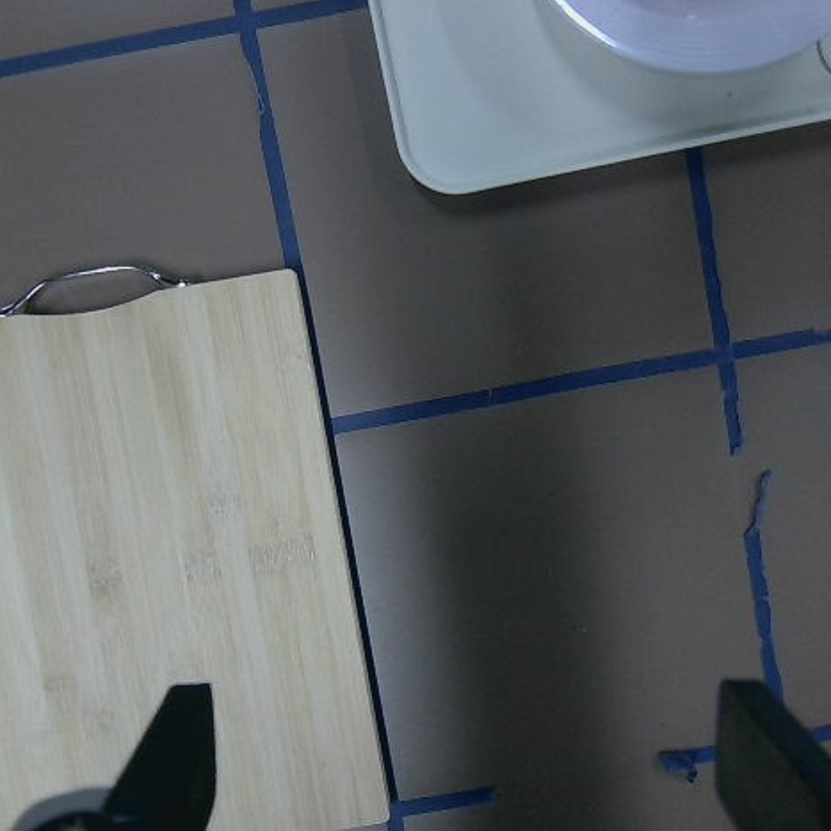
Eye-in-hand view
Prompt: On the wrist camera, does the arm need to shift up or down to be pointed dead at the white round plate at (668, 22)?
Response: Up.

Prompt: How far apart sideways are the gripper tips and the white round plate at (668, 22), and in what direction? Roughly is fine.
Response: 14 cm to the right, roughly.

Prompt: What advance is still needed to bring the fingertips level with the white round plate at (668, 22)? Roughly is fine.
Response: 34 cm from the fingertips.

